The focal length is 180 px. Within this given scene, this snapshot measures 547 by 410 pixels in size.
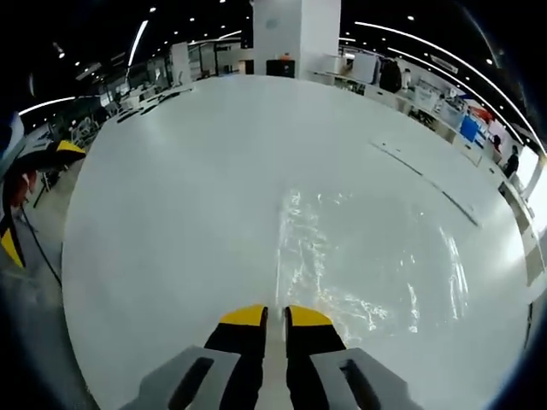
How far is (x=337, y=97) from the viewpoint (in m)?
0.594

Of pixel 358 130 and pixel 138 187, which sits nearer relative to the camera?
pixel 138 187

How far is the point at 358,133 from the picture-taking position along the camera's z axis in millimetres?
339

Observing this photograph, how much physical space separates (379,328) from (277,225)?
0.136 metres

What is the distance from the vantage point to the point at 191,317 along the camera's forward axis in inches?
4.66

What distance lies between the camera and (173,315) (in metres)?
0.117

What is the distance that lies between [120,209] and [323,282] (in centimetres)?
27.2

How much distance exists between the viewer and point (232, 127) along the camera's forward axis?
1.084 feet

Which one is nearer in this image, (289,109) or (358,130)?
(358,130)

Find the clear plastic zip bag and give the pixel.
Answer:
[376,265]

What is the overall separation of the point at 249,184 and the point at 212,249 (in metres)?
0.094

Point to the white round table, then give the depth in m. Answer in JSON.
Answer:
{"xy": [171, 196], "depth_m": 0.201}

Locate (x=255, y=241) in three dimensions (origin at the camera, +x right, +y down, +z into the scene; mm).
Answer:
(-17, 19, 166)

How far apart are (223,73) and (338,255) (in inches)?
261.57

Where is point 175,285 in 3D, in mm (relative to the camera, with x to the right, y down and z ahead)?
(-86, 57, 134)

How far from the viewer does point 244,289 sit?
0.137 m

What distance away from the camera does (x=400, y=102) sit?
1.484 meters

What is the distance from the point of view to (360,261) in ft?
0.502

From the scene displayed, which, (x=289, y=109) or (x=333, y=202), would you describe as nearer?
(x=333, y=202)
